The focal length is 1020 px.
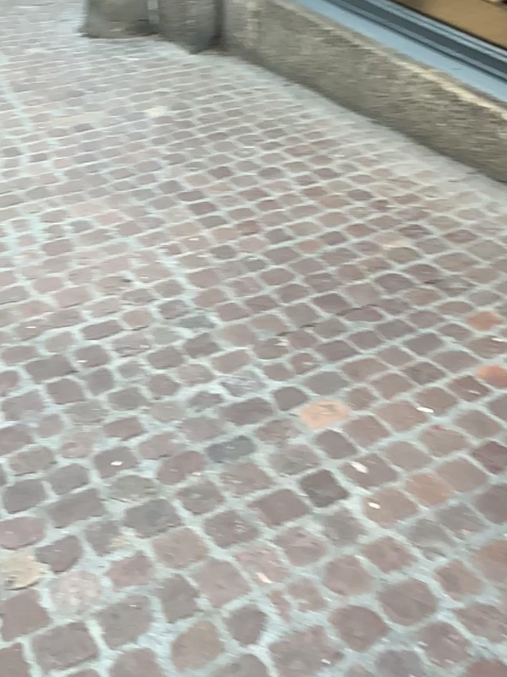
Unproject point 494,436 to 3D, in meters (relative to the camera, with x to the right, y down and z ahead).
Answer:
(0.53, 0.22, 2.30)

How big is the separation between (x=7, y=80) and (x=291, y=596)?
332cm

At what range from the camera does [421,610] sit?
1897 mm

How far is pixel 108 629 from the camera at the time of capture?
1.89 m

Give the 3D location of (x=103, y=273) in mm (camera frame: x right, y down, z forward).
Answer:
(-444, -195, 3032)

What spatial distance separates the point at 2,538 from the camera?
210 cm

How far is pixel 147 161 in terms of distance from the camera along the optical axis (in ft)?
12.3

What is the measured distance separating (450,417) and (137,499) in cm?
73

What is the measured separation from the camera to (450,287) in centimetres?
286

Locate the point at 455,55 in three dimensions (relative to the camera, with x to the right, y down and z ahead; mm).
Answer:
(725, -1010, 3589)

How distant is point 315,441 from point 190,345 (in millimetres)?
513

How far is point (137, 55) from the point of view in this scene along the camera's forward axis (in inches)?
188

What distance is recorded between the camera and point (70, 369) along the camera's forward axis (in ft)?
8.56

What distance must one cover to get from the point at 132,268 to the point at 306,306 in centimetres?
57

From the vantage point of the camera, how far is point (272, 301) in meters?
2.85

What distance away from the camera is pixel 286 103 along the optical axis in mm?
4200
